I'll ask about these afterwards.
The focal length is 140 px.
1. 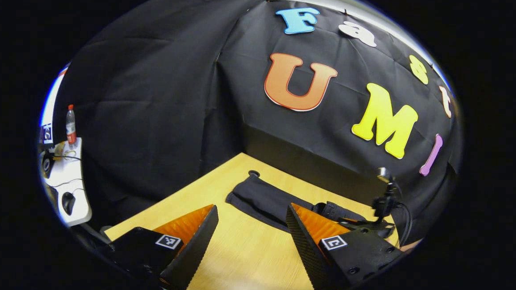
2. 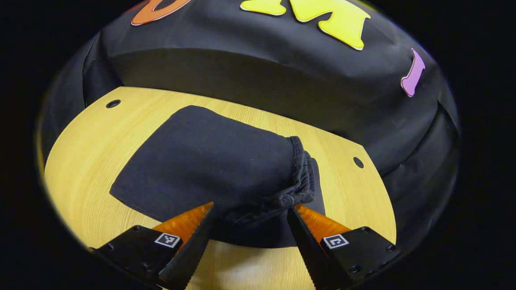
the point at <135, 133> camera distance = 226 mm
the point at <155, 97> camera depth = 333 mm
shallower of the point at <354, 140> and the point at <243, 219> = the point at <243, 219>
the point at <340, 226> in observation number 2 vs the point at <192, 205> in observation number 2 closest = the point at <340, 226> in observation number 2
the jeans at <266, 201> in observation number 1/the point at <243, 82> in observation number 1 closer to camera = the jeans at <266, 201> in observation number 1
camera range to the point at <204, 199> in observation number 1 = 387 mm
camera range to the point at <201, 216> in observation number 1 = 107 mm
